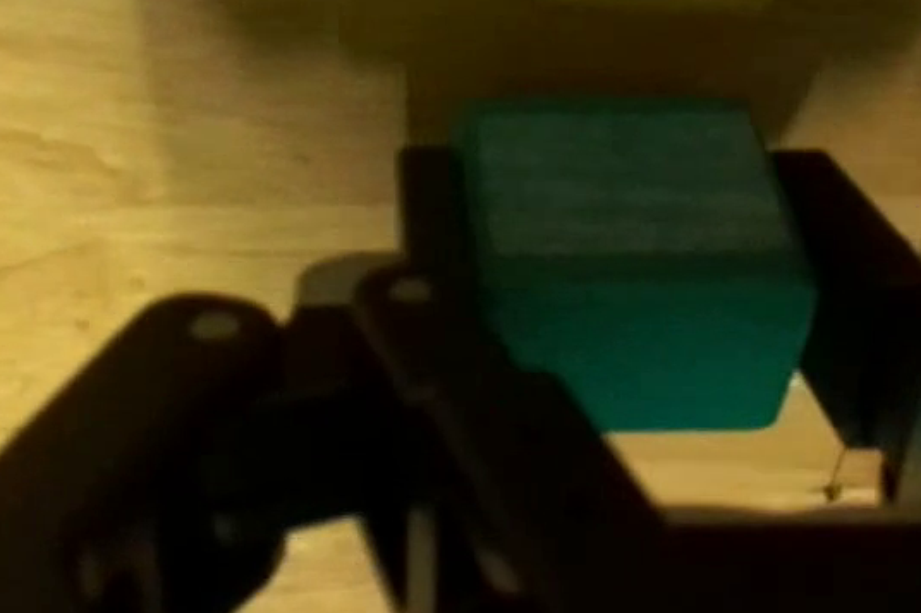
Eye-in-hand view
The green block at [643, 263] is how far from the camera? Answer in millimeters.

Close to 132 mm.

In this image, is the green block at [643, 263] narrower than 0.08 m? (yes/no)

yes

